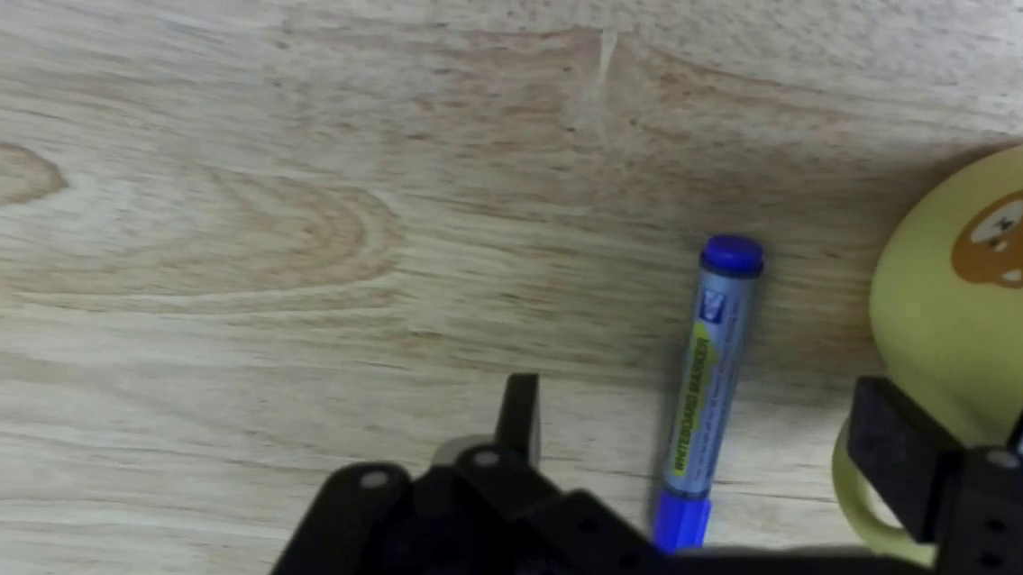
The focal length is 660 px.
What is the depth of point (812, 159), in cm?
19.1
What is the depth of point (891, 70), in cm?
18.0
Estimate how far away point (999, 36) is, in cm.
17.6
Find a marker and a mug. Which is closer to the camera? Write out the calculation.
Marker: pixel (705, 388), depth ≈ 21.5 cm
Mug: pixel (980, 334), depth ≈ 14.9 cm
Comparison: 14.9 < 21.5
Closer to the camera: mug
